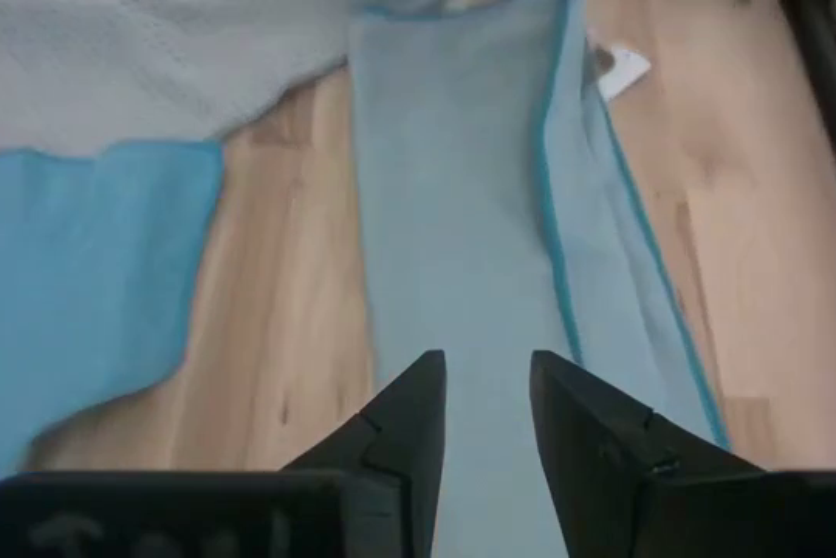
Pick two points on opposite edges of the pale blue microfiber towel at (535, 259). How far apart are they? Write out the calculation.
True span ~ 16.2 cm
Edge pixels: (370, 314), (646, 223)
Span in pixels = sqrt((646 - 370)**2 + (314 - 223)**2) = 291 px
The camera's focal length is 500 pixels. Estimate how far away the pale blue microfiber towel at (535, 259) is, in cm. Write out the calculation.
Depth = focal length * true span / span in pixels = 500 * 16.2 / 291 = 27.8 cm
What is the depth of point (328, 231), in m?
0.280
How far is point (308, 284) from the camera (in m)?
0.267
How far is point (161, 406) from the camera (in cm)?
24.1
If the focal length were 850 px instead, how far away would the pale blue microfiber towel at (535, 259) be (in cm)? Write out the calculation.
Depth = focal length * true span / span in pixels = 850 * 16.2 / 291 = 47.3 cm
